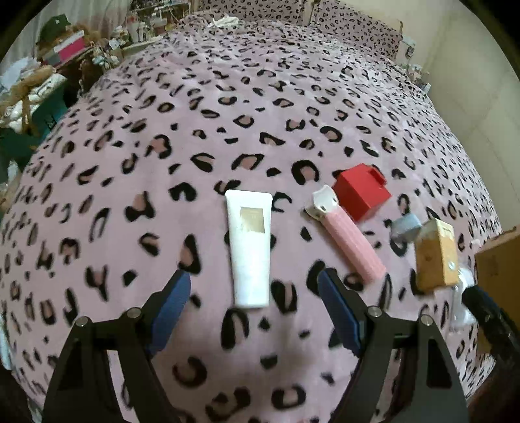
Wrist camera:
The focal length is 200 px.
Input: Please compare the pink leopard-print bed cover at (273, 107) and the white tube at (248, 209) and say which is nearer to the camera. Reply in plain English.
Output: The white tube is closer to the camera.
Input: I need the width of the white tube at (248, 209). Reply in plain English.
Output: It's about 0.033 m across.
